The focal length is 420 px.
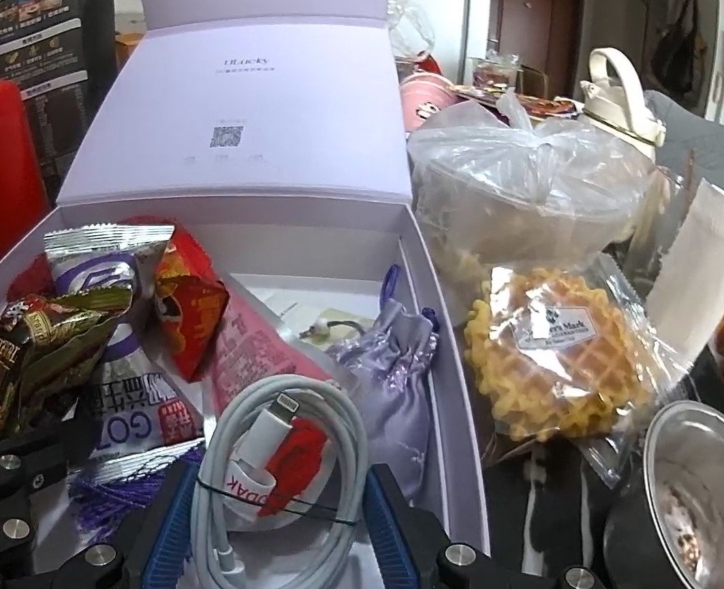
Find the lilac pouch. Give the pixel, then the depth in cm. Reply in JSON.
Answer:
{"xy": [392, 388], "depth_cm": 13.4}

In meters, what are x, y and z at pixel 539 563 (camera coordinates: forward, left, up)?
(0.133, -0.078, -0.101)

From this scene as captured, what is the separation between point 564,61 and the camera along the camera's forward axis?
2.927 meters

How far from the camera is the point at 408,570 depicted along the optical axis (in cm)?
6.9

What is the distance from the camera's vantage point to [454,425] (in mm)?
127

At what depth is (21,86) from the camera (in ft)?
0.738

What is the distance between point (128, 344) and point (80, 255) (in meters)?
0.055

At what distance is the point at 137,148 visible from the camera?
235 millimetres

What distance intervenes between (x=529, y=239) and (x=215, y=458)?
6.89 inches

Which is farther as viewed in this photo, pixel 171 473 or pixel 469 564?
pixel 171 473

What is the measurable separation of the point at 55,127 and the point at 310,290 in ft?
0.820

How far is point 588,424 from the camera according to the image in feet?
0.521

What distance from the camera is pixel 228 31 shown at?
30.2 cm

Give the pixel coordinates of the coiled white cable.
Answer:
(283, 497)

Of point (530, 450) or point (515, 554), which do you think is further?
point (530, 450)

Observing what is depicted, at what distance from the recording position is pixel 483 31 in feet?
2.494

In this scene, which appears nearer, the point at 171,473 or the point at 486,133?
the point at 171,473

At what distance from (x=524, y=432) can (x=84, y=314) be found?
178 mm

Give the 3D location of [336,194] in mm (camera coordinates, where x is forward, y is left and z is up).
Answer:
(230, 13, 56)
